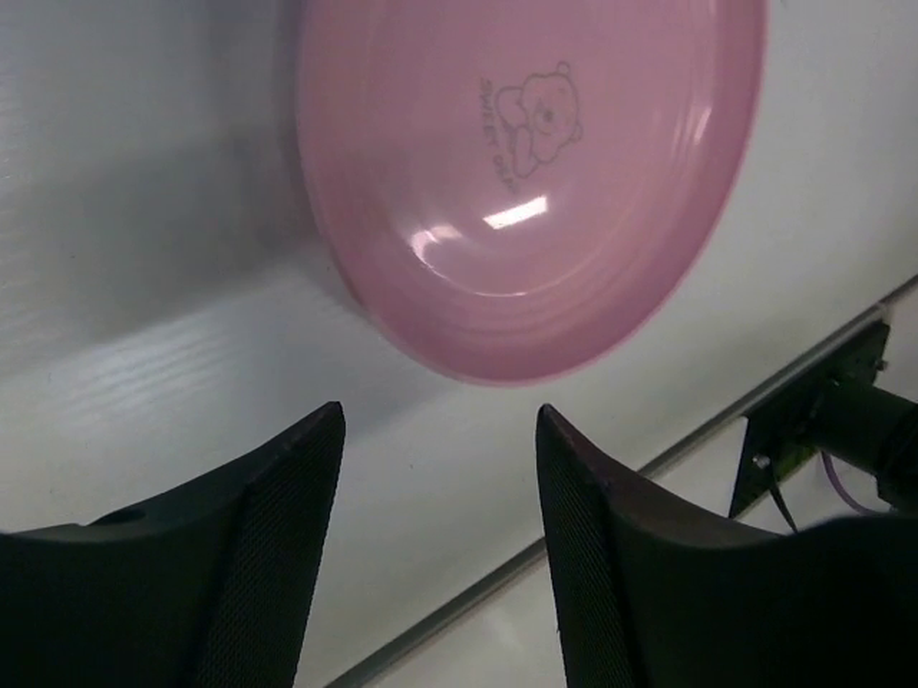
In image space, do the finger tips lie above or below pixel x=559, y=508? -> above
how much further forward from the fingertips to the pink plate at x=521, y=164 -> ~10.7 centimetres
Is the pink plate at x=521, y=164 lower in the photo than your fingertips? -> no
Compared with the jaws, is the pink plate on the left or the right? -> right
